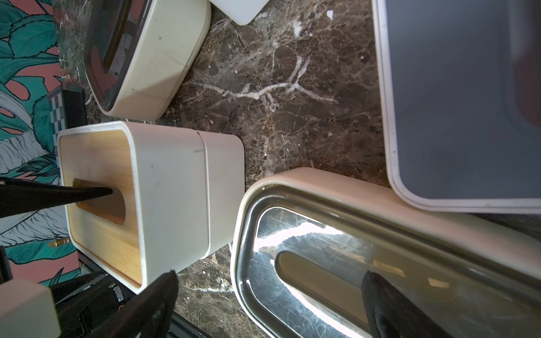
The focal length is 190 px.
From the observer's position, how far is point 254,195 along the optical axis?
0.14m

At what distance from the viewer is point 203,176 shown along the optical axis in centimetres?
17.5

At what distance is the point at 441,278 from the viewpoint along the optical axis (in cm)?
9.1

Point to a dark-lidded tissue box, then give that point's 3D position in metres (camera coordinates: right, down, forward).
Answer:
[337,234], at (0.042, 0.034, 0.115)

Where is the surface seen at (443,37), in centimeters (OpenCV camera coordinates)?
(8.2, -6.0, 8.8)

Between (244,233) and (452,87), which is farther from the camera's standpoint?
(244,233)

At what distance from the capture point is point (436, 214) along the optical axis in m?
0.10

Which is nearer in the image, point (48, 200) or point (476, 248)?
point (476, 248)

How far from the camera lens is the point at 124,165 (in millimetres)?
139

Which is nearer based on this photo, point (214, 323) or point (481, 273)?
point (481, 273)

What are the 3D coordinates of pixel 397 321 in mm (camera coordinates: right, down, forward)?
(49, 52, 71)

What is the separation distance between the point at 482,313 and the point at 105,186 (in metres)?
0.25

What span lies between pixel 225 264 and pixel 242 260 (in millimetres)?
132

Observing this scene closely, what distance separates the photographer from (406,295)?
0.10 m

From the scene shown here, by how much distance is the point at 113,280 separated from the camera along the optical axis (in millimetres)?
200

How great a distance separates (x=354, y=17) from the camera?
0.16 m

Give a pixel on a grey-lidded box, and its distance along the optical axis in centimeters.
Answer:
(468, 102), 8.6 centimeters

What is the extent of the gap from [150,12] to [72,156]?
0.16 meters

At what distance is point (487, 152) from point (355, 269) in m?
0.08
